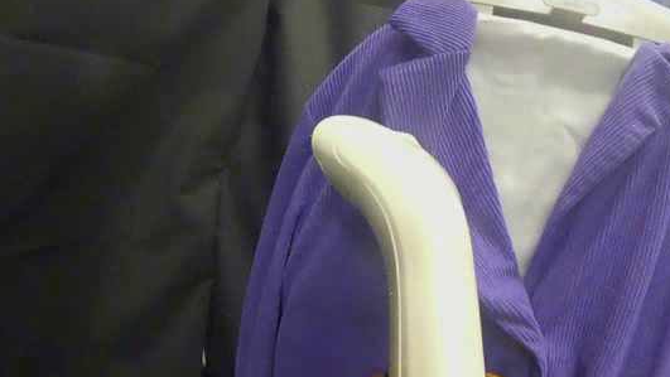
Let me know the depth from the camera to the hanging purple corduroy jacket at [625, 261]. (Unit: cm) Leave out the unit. 21.5
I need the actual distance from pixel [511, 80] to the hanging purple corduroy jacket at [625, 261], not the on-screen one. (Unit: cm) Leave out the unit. 16.9
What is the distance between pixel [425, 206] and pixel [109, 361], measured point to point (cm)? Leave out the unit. 78.9
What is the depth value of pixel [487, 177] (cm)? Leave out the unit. 24.0
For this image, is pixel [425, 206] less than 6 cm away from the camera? no
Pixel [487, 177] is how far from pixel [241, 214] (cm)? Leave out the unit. 66.8
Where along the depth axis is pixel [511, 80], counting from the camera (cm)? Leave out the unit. 27.2
